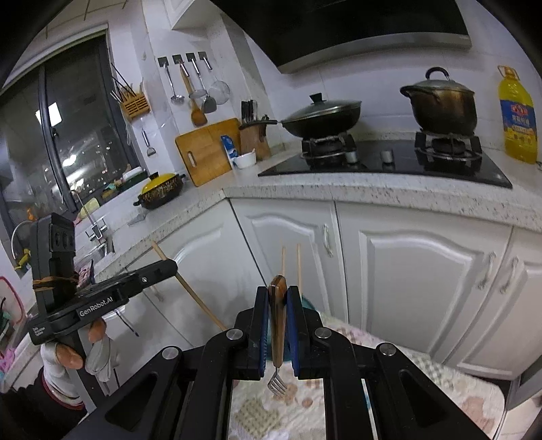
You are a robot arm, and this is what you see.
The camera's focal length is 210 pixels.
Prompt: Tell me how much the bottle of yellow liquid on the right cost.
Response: I can't tell its price from a photo.

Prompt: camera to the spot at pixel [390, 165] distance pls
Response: Roughly 42.1 centimeters

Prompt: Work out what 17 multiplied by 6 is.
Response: 17 multiplied by 6 is 102.

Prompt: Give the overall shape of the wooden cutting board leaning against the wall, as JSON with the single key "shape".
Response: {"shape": "rounded rectangle"}

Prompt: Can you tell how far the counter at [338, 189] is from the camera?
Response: Roughly 43.2 centimeters

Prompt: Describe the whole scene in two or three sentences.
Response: This is a kitchen with white cabinets, a speckled pale countertop and a black stovetop holding two dark pieces of cookware. Utensils hang on the wall near a window, and a black robot arm reaches in from the left. A dark gripper at the bottom of the view is near a fork with a wooden handle.

